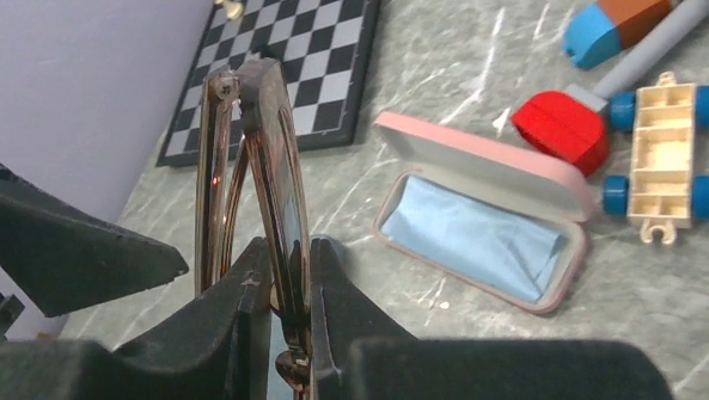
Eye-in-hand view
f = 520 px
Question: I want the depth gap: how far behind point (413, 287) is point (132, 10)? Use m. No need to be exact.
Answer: 0.28 meters.

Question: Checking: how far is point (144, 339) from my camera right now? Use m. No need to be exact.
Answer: Around 0.08 meters.

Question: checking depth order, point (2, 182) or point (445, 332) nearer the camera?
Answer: Pretty sure it's point (2, 182).

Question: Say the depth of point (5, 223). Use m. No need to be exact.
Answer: About 0.19 meters from the camera.

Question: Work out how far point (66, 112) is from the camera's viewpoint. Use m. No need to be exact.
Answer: Approximately 0.68 meters.

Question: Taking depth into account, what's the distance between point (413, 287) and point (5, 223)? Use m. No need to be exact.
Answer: About 0.31 meters.

